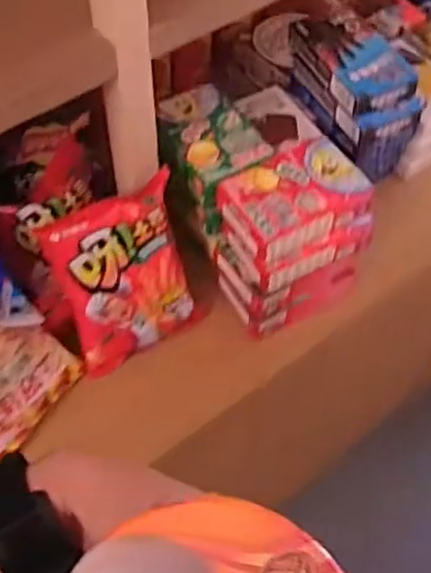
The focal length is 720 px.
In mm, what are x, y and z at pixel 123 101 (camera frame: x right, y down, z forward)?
(-83, -167, 635)

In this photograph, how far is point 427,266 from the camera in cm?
104.3

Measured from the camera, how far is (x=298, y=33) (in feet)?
2.730

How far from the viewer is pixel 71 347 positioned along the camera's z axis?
0.780 meters

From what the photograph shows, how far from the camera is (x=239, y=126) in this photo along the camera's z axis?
2.561 feet

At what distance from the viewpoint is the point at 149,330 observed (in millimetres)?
781

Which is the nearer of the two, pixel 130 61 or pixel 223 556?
pixel 223 556

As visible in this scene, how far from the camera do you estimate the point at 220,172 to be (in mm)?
756

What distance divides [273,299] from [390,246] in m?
0.280

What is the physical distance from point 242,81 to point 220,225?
0.339 metres

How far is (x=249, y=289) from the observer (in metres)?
0.778

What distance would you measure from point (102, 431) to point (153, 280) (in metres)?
0.163

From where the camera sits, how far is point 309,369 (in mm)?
915

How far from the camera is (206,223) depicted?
79.8 centimetres

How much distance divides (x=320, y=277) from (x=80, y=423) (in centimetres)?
29.9

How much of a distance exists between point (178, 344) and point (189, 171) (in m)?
0.190

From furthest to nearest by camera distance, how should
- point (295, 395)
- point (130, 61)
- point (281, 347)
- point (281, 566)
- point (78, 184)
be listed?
point (295, 395)
point (281, 347)
point (78, 184)
point (130, 61)
point (281, 566)

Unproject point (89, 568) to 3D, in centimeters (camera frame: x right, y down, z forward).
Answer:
(-5.1, 11.4, 30.4)

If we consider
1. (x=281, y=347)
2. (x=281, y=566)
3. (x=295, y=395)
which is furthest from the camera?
(x=295, y=395)

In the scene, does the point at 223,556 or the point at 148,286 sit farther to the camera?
the point at 148,286

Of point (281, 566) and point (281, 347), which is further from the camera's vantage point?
point (281, 347)

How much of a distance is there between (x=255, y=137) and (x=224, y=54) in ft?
0.992

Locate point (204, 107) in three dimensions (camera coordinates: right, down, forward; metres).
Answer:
(-0.012, -0.205, 0.806)
